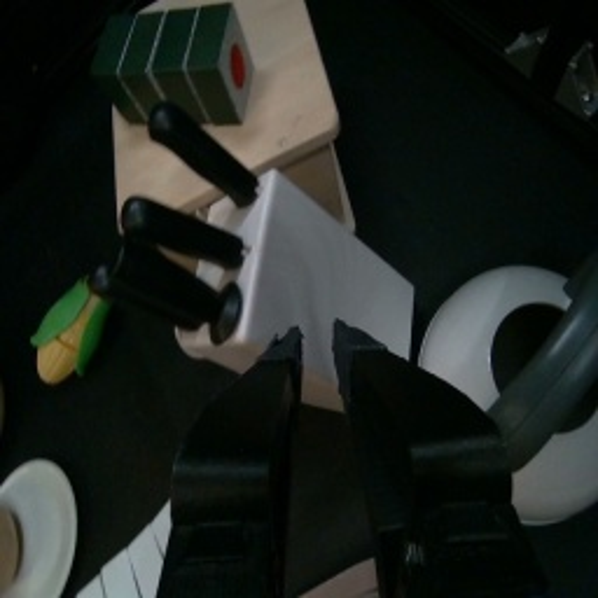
shallower of the wooden cutting board at (262,85) and point (400,87): wooden cutting board at (262,85)
depth at the white knife block at (293,276) (millimeters): 189
the white knife block at (293,276)–the wooden cutting board at (262,85) distance (millimeters): 107
point (409,286) range from camera (millimeters): 262
3D distance between point (17,381) and point (578,202) (millimeters): 524
